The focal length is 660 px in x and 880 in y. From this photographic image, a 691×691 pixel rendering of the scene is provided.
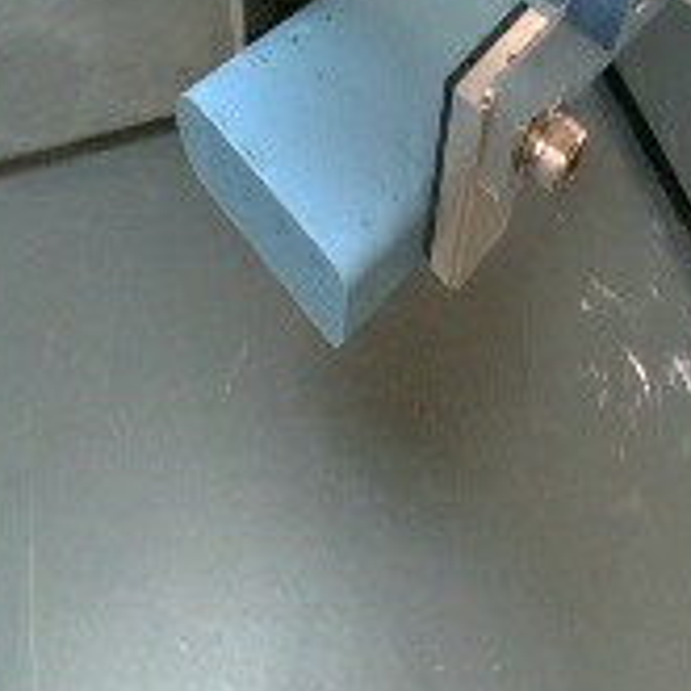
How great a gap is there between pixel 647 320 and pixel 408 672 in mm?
127

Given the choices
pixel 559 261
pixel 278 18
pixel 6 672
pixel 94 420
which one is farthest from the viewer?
pixel 559 261

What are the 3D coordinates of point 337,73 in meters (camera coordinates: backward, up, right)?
(-0.138, 0.044, -0.002)

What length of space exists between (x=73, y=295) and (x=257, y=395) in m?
0.080

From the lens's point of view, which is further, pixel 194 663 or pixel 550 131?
pixel 194 663

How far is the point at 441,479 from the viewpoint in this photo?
0.218 metres

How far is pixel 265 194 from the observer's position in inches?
4.98

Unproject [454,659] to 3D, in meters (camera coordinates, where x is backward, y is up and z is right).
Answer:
(-0.198, -0.068, 0.032)

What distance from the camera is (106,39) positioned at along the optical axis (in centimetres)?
25.7

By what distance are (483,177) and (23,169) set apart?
0.226 metres

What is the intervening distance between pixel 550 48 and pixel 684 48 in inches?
7.40

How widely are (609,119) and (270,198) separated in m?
0.203

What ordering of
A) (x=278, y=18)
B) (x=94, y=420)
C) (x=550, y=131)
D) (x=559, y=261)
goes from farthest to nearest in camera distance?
(x=559, y=261), (x=94, y=420), (x=278, y=18), (x=550, y=131)

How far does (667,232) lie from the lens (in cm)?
25.3

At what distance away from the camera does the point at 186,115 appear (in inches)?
5.46

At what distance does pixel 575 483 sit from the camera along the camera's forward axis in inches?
8.54

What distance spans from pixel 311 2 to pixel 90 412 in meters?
0.138

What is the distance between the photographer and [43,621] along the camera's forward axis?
202mm

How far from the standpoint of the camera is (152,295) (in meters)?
0.246

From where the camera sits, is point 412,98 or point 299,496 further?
point 299,496

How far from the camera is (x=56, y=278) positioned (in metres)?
0.249

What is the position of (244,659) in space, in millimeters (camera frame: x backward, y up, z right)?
(-198, -69, -30)

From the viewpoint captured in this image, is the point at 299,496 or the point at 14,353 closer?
the point at 299,496
